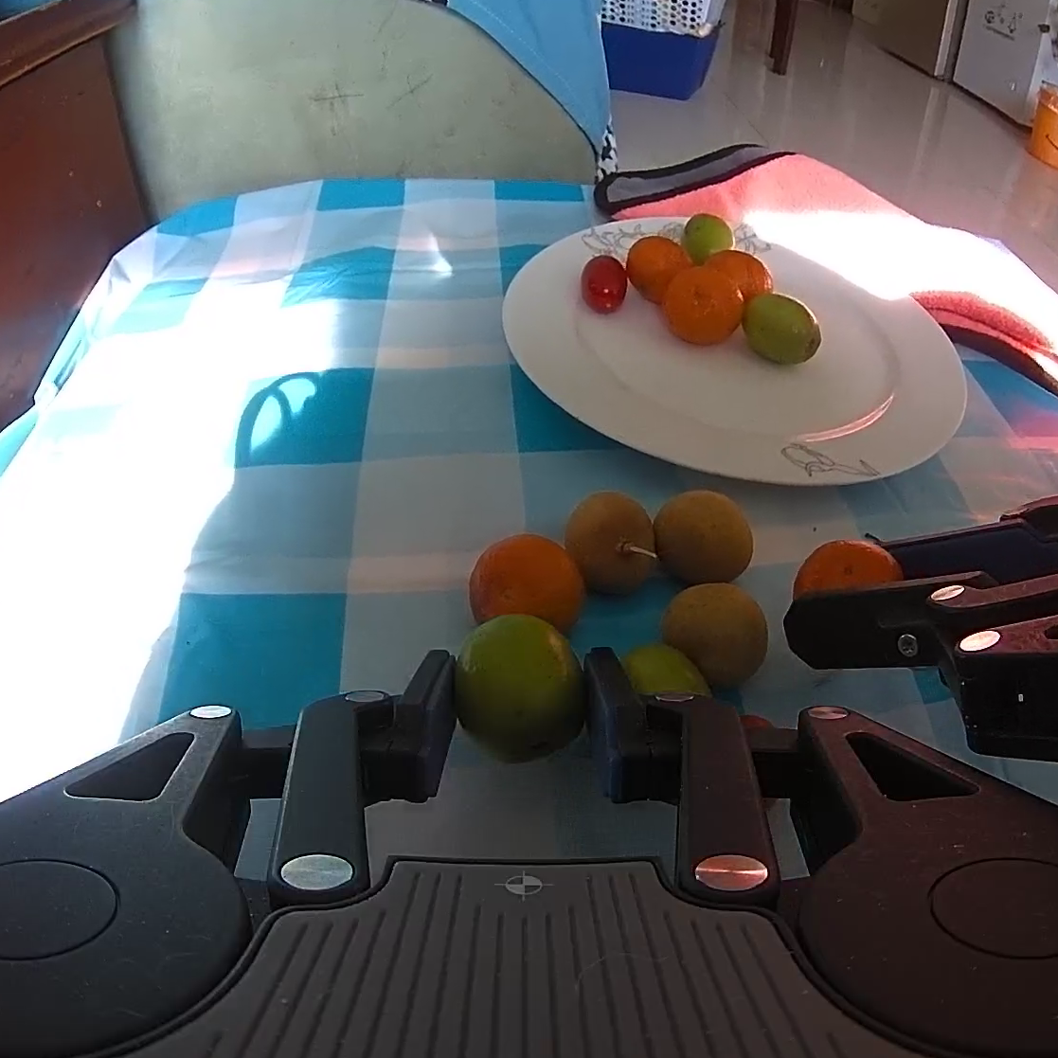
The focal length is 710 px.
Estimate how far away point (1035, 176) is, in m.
1.586
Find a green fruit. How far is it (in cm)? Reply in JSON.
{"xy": [520, 686], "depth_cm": 13.3}
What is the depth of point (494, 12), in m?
0.350
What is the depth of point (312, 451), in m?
0.256
